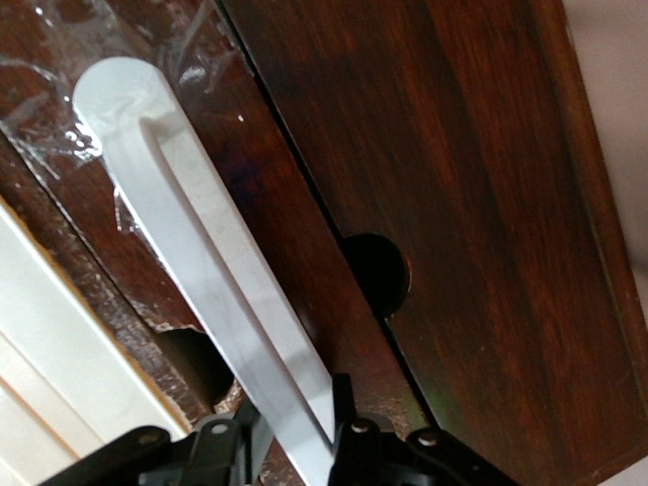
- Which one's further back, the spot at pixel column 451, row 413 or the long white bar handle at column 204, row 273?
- The spot at pixel column 451, row 413
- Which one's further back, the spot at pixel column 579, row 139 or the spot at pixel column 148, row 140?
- The spot at pixel column 579, row 139
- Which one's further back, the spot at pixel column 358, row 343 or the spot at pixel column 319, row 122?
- The spot at pixel column 358, row 343
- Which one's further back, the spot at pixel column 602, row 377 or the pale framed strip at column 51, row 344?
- The spot at pixel column 602, row 377
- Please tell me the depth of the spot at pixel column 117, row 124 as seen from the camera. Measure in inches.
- 4.4 inches
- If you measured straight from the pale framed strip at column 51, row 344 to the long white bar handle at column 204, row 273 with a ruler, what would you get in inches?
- 3.1 inches
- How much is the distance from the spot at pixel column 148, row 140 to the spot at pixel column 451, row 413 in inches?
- 7.1 inches
